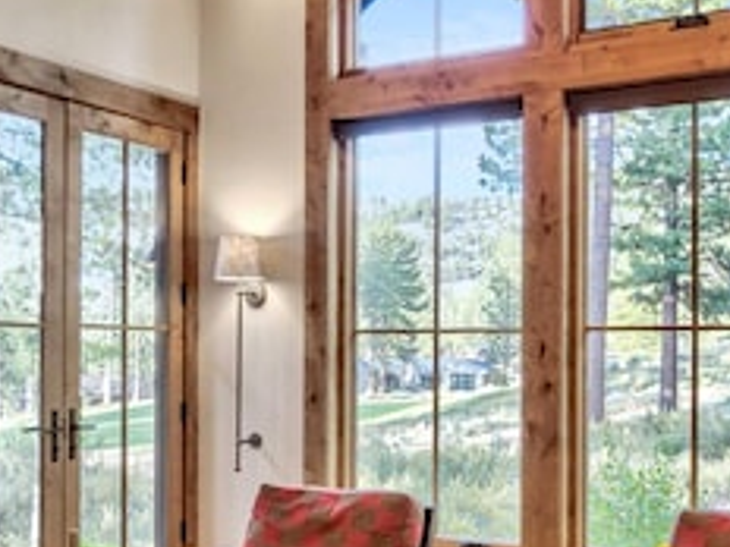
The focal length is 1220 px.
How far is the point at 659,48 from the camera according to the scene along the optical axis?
16.8 ft

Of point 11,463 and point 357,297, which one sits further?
point 357,297

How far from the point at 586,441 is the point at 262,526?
66.5 inches

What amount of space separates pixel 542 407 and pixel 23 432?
7.24 feet

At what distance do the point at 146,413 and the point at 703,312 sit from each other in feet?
8.34

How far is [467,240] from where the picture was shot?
5578 millimetres

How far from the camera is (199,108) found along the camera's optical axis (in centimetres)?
612

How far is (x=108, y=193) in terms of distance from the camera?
18.4 ft

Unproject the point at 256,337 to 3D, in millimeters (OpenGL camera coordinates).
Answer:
(-534, -316, -5911)

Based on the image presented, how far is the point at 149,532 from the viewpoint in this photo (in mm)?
5786

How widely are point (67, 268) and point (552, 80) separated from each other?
2229 millimetres

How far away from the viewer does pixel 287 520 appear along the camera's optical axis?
419cm

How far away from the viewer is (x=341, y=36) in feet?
19.3

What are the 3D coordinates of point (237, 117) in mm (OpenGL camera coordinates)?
(-637, 767, -6035)

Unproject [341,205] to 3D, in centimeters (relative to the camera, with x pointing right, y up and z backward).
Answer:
(-12, 32, -585)

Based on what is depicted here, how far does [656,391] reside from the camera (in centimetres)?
517

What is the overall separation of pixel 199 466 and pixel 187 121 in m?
1.72

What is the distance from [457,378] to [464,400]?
103 millimetres

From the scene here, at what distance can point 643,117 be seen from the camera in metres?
5.24
